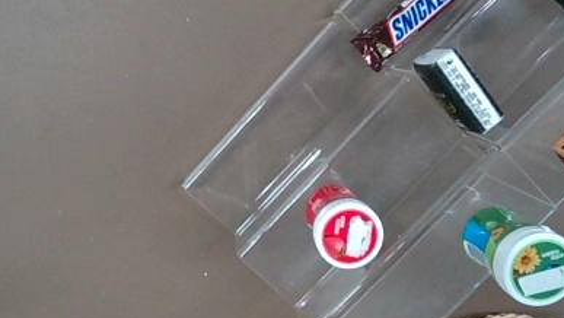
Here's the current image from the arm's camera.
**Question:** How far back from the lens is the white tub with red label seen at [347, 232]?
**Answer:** The depth is 39.9 centimetres.

